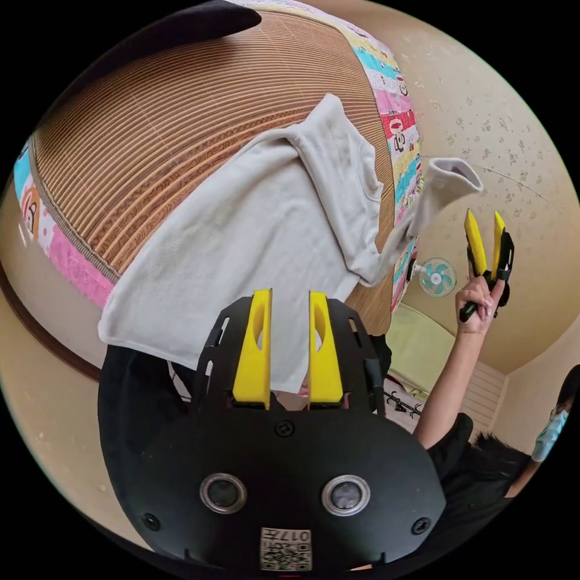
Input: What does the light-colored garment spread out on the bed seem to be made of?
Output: Soft fabric
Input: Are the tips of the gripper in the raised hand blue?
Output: No, the tips of that gripper are yellow.
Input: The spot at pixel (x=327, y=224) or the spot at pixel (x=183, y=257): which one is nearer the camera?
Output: spot at pixel (x=183, y=257)
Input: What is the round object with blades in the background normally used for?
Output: It is normally used to move air and keep people cool.
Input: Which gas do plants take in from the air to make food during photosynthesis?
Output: Plants take in carbon dioxide during photosynthesis.
